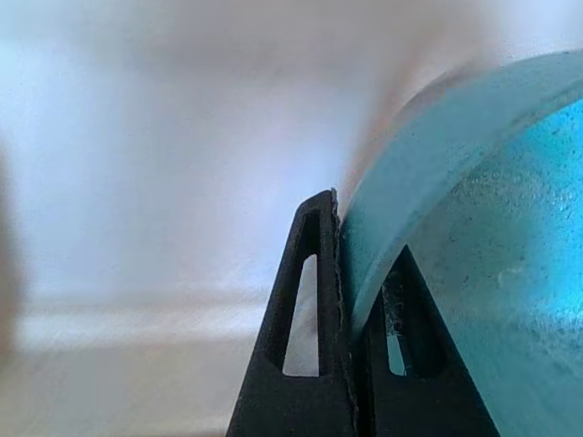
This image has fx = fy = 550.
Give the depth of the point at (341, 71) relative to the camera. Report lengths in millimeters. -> 421 mm
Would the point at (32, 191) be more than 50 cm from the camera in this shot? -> No
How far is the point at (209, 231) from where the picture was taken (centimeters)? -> 47.0 cm
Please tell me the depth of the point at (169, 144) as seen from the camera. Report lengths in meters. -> 0.415 m
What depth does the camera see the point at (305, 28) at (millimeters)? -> 395 mm
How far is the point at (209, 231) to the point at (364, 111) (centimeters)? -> 16.3 cm
